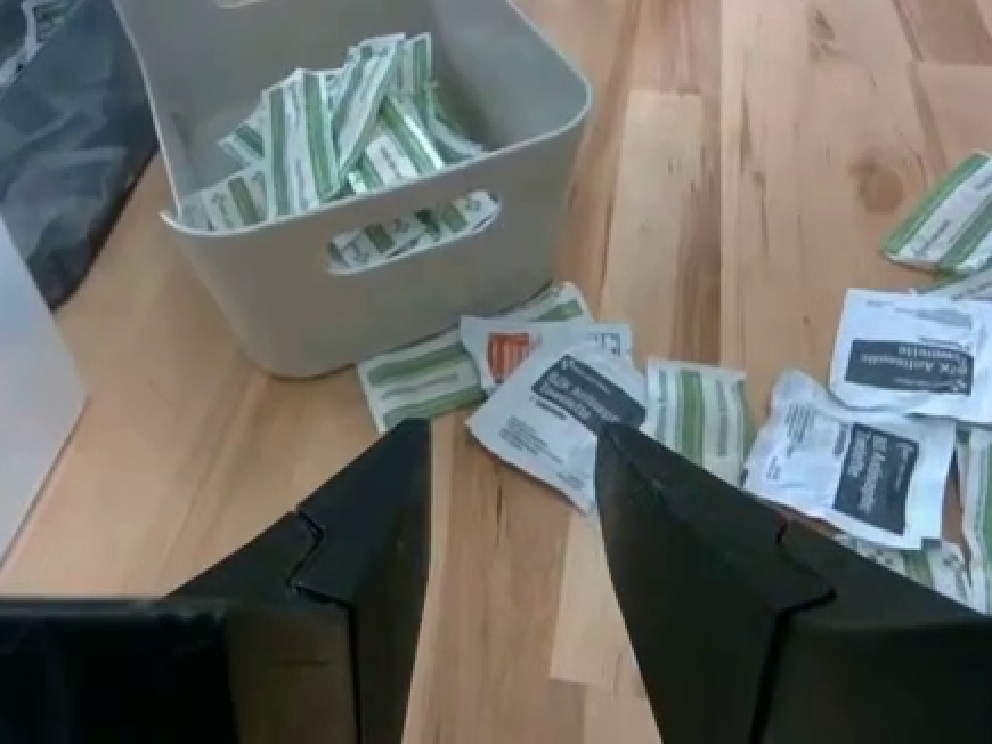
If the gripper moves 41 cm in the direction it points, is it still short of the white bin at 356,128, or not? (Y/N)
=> N.
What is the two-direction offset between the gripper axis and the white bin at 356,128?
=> 4.9 cm left, then 3.5 cm up.
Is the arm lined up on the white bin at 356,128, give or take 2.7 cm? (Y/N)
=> N.
